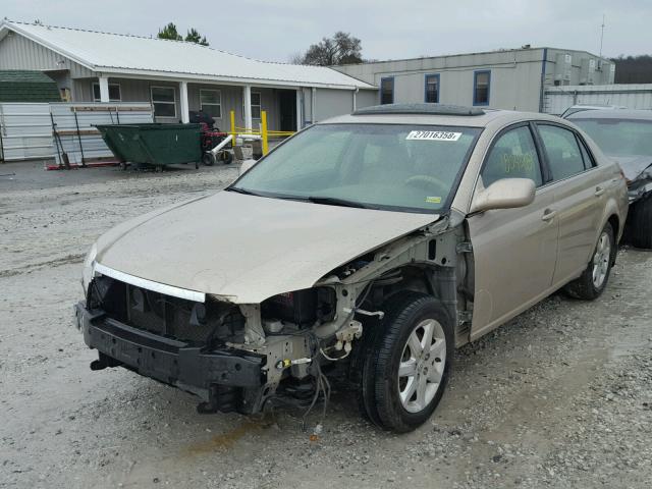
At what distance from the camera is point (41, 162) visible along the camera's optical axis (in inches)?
768

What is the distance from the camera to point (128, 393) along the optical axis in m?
3.82

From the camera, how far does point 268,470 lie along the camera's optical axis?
3045 mm

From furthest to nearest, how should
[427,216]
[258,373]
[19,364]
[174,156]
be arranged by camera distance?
[174,156] > [19,364] > [427,216] > [258,373]

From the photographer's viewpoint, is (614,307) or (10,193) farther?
(10,193)

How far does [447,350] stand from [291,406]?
99cm

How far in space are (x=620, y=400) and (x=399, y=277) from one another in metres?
1.61

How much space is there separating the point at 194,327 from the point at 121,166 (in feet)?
51.7

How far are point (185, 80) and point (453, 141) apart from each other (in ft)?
69.8

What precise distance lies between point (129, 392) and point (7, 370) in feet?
3.18

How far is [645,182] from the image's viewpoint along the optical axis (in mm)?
7320

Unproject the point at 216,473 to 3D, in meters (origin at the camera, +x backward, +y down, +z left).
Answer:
(-3.02, 1.12, 0.54)

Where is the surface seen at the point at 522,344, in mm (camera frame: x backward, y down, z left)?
(-4633, 754, -1474)

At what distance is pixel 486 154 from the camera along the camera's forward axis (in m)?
3.83

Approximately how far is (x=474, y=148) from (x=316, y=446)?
2011 mm

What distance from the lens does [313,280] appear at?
273 cm

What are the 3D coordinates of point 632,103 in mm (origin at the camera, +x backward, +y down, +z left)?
(-24297, -5563, -12071)

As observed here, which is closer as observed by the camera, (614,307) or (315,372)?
(315,372)

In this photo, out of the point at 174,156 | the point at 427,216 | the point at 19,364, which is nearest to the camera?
the point at 427,216

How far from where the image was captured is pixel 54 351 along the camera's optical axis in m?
4.44

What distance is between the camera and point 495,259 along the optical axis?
3752 millimetres

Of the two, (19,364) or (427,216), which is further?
(19,364)

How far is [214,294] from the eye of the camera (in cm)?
271
